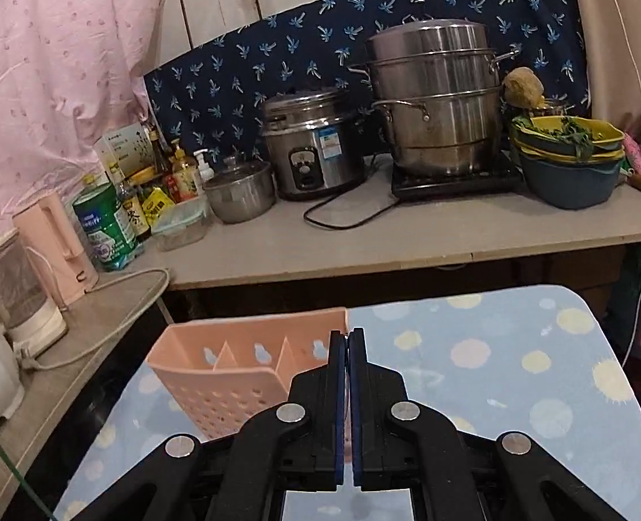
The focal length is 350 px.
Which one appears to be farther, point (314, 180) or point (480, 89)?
point (314, 180)

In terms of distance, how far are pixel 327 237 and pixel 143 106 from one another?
0.946 metres

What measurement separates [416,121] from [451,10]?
48.4cm

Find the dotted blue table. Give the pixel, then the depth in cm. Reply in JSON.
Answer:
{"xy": [517, 386], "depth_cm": 32.1}

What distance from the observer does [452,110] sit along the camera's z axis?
0.599 meters

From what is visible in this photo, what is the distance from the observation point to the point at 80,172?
0.863 m

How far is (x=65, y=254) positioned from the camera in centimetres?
63.1

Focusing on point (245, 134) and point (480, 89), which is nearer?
point (480, 89)

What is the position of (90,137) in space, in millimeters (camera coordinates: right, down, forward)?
(-747, -386, 916)

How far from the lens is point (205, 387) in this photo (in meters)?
0.276

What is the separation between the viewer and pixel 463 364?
14.68 inches

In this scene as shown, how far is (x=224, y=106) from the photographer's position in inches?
42.78

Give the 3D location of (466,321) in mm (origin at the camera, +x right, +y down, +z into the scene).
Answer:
(190, 80, 433)

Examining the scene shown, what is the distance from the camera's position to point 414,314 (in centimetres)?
47.7

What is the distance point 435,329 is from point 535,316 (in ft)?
0.451

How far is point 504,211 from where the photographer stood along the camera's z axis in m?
0.602

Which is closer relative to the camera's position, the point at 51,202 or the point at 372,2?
the point at 51,202

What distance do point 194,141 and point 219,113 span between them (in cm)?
15.2
